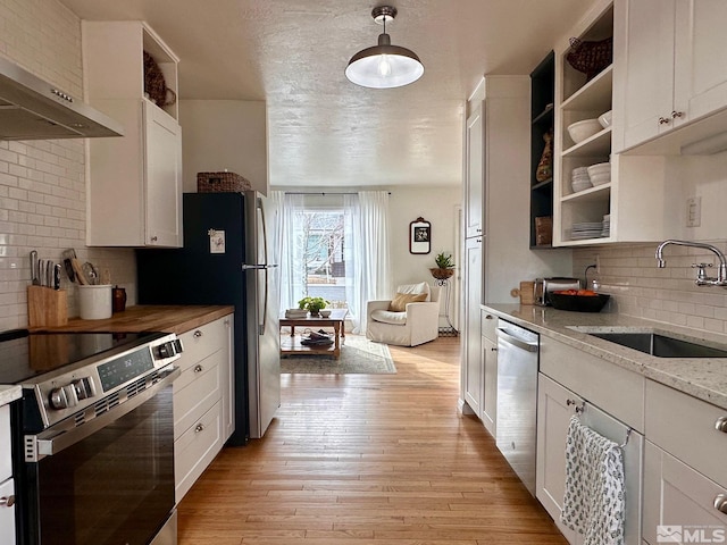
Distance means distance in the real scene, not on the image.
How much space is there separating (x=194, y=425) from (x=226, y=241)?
1.11 m

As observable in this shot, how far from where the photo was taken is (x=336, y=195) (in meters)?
7.33

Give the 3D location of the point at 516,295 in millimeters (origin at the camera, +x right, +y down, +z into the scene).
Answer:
(1030, 157, 2998)

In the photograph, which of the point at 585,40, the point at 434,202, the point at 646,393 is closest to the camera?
the point at 646,393

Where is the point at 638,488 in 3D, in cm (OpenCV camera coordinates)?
(79, 62, 128)

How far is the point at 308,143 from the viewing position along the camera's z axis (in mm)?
4602

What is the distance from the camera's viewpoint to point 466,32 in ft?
7.86

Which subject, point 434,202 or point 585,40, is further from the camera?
point 434,202

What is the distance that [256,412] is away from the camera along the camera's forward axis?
290cm

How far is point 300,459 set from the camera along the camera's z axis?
2.67m

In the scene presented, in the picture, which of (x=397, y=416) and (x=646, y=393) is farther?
(x=397, y=416)

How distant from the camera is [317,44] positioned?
2.50 metres

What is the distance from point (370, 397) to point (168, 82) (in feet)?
9.16

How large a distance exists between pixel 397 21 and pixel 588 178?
4.23 feet

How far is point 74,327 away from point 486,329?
7.39ft

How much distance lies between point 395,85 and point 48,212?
1.75m

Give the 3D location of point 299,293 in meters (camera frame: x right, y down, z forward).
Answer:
(-1.07, 0.35, 7.40)

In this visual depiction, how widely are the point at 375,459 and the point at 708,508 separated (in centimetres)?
189

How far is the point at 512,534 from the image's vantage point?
6.34 feet

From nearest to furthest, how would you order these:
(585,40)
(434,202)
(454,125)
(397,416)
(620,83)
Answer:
(620,83) → (585,40) → (397,416) → (454,125) → (434,202)

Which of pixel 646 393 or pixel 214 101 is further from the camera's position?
pixel 214 101

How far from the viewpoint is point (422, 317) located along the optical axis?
614cm

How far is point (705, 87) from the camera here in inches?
54.7
